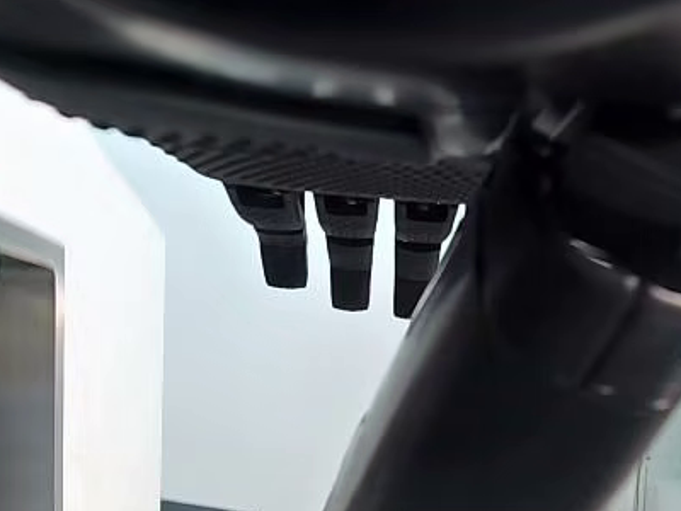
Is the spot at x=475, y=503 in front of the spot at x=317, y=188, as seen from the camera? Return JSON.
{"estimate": true}
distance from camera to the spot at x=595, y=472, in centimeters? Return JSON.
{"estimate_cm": 5.9}
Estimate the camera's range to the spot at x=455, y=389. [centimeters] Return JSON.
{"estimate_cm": 6.1}
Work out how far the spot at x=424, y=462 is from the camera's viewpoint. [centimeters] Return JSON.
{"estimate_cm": 6.5}
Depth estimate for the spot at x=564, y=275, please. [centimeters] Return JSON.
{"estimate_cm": 5.2}
